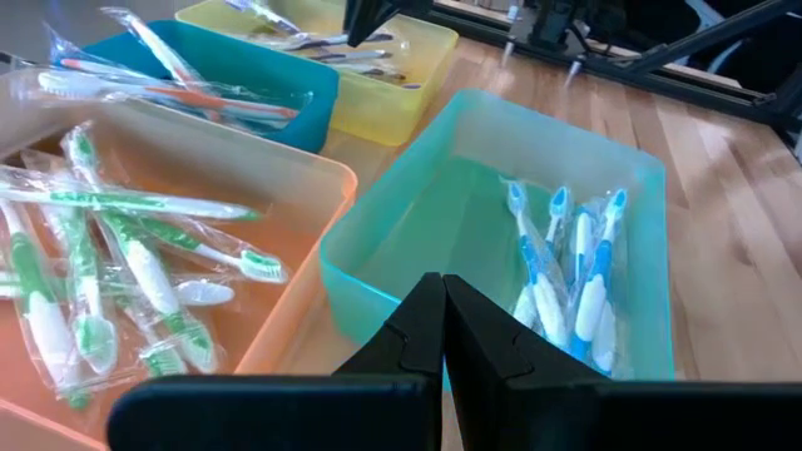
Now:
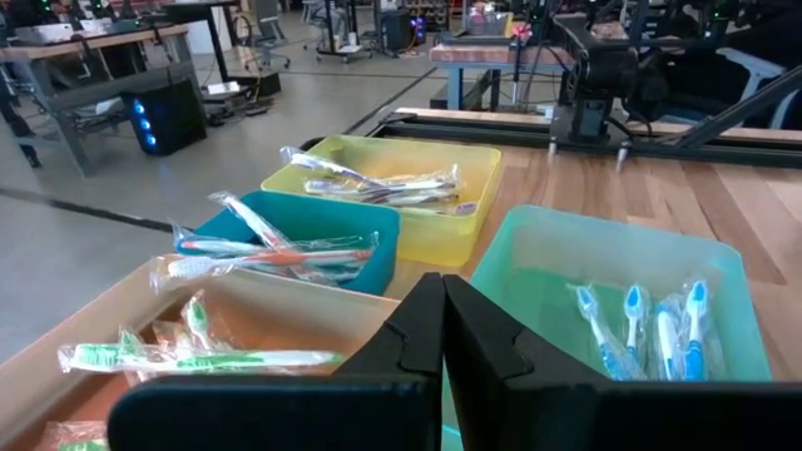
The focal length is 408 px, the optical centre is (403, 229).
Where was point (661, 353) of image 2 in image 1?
[574, 249]
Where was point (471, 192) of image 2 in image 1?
[419, 74]
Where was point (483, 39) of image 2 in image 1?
out of view
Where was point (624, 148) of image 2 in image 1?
[578, 61]
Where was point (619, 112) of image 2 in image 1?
[581, 25]
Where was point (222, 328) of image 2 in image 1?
[116, 170]
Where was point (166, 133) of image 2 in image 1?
out of view
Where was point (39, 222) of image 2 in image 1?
out of view
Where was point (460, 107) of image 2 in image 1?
out of view
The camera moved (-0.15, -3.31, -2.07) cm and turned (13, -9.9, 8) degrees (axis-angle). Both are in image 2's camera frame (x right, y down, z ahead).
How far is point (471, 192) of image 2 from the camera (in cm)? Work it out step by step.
In image 1: (419, 74)
Lens distortion: small
With the camera's turn undone = (419, 74) rotated by (-13, 9.9, -8) degrees = (473, 166)
Parallax in y = 166 − 192 = -26 px
Pixels from centre = 166 − 229 = -63 px
Depth = (focal length × move down − pixels from centre × move ahead) / parallax = (408 × (-3.31) − (-63) × (-2.07)) / (-26) = (-1350.48 − 130.41) / (-26) = -1480.89 / (-26) = 57.0 cm
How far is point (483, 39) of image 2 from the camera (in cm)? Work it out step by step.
In image 1: out of view, so can't triangulate
Depth ≈ 181.0 cm
